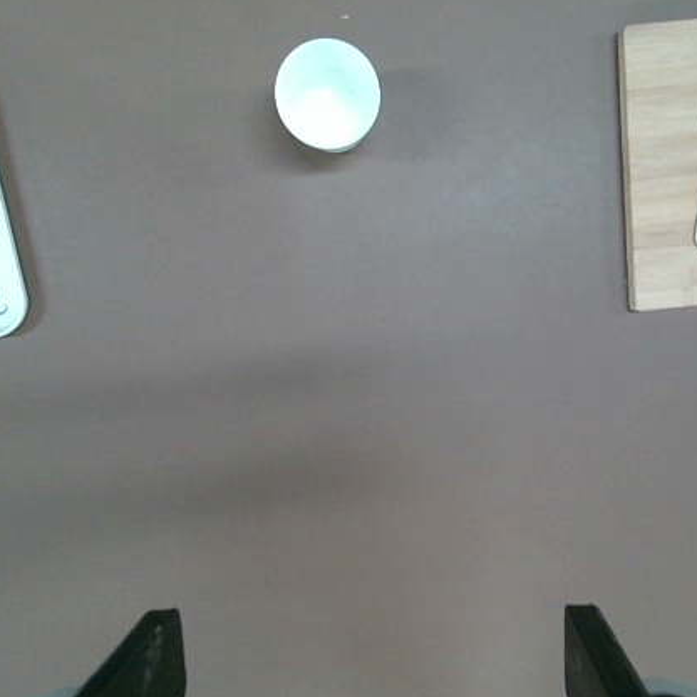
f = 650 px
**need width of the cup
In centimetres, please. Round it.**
8 centimeters.

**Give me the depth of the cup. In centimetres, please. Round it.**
49 centimeters.

